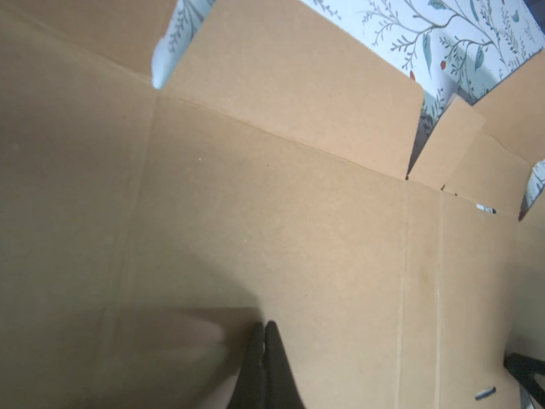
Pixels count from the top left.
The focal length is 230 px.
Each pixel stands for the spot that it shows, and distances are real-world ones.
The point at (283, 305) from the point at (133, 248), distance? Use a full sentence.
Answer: The 3D distance between the point at (283, 305) and the point at (133, 248) comes to 6.6cm.
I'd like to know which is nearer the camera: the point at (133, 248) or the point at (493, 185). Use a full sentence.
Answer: Between the point at (133, 248) and the point at (493, 185), the one closer to the camera is the point at (133, 248).
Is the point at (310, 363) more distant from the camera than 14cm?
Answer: nope
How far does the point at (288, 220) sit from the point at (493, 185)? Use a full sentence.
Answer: The distance of the point at (493, 185) from the point at (288, 220) is about 22.5cm.
